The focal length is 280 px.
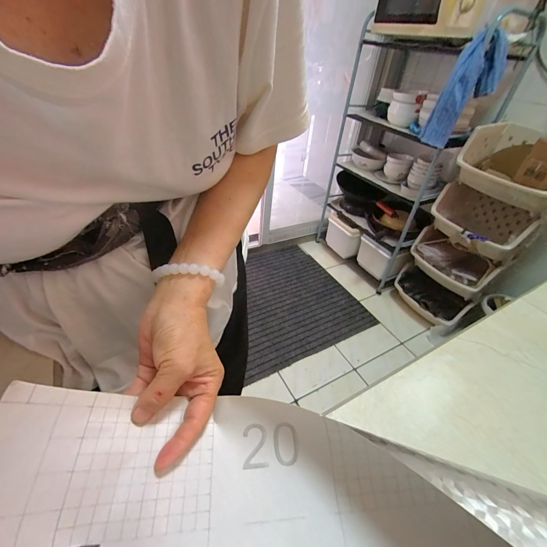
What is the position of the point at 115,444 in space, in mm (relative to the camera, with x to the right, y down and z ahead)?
(-121, 130, 214)

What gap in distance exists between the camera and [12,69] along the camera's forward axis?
0.130 m

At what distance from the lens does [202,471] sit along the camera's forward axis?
0.229m

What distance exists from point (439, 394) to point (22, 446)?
373 millimetres

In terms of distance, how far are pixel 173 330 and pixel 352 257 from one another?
1.565 metres

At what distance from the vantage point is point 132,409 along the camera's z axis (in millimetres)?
227

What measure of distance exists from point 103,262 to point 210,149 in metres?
0.155

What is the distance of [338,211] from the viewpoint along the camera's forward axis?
1.679 meters

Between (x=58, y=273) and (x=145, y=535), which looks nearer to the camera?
(x=145, y=535)

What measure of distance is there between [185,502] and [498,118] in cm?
159.8

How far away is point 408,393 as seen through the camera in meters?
0.313

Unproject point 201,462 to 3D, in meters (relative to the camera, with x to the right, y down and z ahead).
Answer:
(-0.060, 0.157, 0.232)

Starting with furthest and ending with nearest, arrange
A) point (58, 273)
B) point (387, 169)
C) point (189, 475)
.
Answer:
point (387, 169)
point (58, 273)
point (189, 475)

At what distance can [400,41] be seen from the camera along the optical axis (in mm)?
1142

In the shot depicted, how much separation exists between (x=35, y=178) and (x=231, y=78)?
155mm

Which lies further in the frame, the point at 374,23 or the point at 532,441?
the point at 374,23

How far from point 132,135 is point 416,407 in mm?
365

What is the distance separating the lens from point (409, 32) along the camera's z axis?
108.2 cm

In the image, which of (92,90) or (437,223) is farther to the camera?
(437,223)

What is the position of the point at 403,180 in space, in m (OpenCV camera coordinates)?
(0.645, -0.460, 1.392)

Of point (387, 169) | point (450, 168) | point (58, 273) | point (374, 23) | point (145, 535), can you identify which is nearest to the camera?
point (145, 535)

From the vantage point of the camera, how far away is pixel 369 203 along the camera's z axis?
1581 mm

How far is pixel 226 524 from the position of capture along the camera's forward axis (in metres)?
0.210
